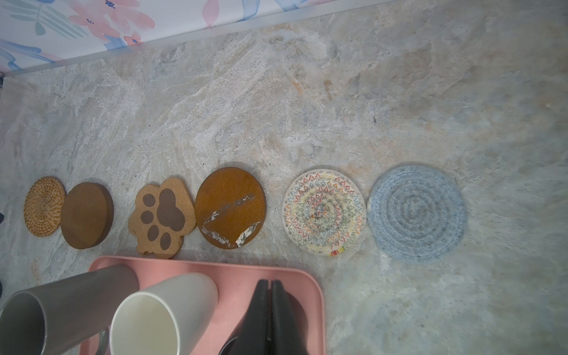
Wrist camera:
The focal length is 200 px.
<question>Question for the scene: gripper goes 36 centimetres ahead in its facing direction — is the paw coaster at [162, 217] still beyond it? Answer yes or no.</question>
<answer>No.</answer>
<question>How much left-right adjustment before the fingers are lined up with the grey-blue coaster at [417, 216]? I need it in cm. No need to be exact. Use a full sentence.</question>
<answer>With respect to the gripper tips, the lateral displacement of the grey-blue coaster at [417, 216] is 18 centimetres to the right.</answer>
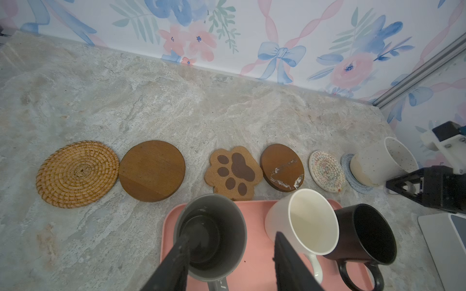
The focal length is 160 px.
<question>Question for the scene: gripper goes 24 centimetres ahead in its facing direction — is the rattan coaster at [78, 173] still beyond it? Answer yes or no.</question>
<answer>No.</answer>
<question>How much left-right adjustment before the fingers are lined up with the rattan coaster at [78, 173]? I need it in cm. No need to be exact. Use a full sentence.</question>
<answer>With respect to the gripper tips, the lateral displacement of the rattan coaster at [78, 173] is 24 centimetres to the left.</answer>
